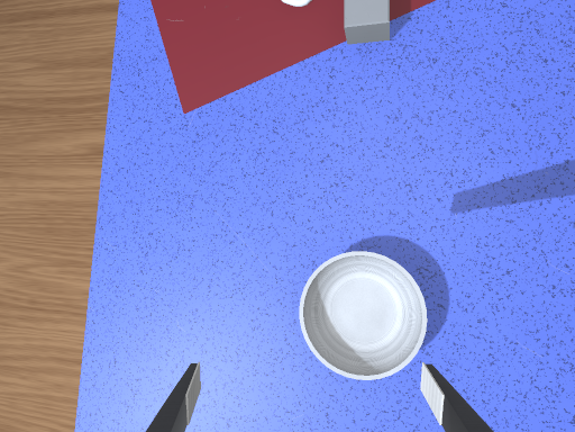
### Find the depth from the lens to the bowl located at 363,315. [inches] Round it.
12 in.

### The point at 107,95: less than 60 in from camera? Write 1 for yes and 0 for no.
1

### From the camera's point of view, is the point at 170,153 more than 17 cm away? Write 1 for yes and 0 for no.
1

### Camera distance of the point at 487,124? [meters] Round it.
0.30 m.

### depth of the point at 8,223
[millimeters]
1229 mm.

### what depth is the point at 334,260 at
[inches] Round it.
11 in.

